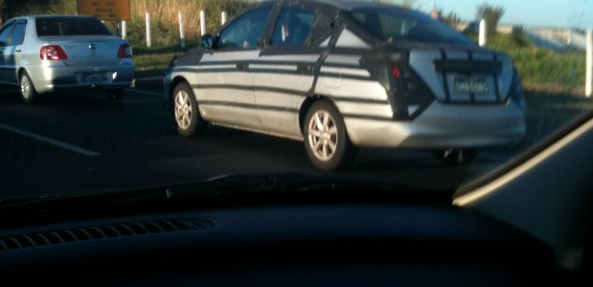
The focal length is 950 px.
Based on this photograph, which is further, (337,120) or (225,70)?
(225,70)

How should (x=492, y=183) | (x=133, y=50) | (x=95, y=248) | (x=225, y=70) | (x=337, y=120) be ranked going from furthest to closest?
(x=133, y=50)
(x=225, y=70)
(x=337, y=120)
(x=492, y=183)
(x=95, y=248)

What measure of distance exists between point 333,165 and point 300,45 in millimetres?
1257

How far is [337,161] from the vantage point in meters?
8.27

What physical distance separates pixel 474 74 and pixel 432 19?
84 centimetres

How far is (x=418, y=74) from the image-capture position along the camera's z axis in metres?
7.66

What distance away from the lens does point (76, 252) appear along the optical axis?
266 cm

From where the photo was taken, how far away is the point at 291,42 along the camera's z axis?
9008mm

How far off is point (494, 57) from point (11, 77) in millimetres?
11322

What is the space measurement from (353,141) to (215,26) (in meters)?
19.4

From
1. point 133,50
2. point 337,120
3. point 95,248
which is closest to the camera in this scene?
point 95,248

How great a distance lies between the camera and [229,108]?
32.2 ft

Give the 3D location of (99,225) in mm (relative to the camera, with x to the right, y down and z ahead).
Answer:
(-625, 260, 3014)

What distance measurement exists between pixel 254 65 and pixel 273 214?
6235 millimetres

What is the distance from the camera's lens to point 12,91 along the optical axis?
737 inches

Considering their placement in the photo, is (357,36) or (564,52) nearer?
(564,52)

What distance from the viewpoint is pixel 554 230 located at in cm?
284

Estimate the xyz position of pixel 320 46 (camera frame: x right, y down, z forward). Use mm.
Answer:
(216, -876, 8562)

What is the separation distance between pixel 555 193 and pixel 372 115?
5.00 m

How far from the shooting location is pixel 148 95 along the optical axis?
17.3m

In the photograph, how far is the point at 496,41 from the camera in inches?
261

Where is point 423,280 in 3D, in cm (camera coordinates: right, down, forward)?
(36, 39, 270)

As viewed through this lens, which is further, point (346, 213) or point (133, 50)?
point (133, 50)
